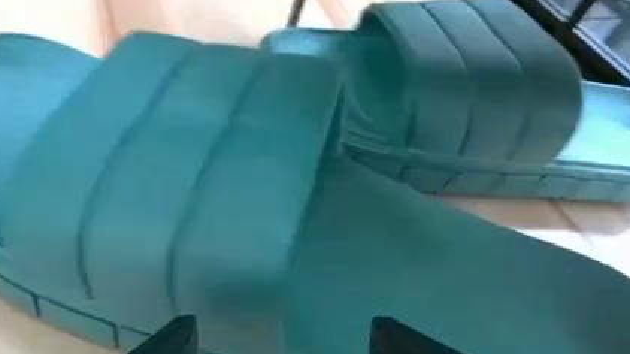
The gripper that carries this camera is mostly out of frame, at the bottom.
> left shift needed to align gripper with the strap seen at x=493, y=99?
nope
> How far in front of the end effector tip, along its axis, is the strap seen at x=493, y=99? Roughly is fine.
about 12 cm
> How far is the strap seen at x=493, y=99 displaced vertically from the end effector's aim, in the end effector frame? Roughly is fine.
4 cm up
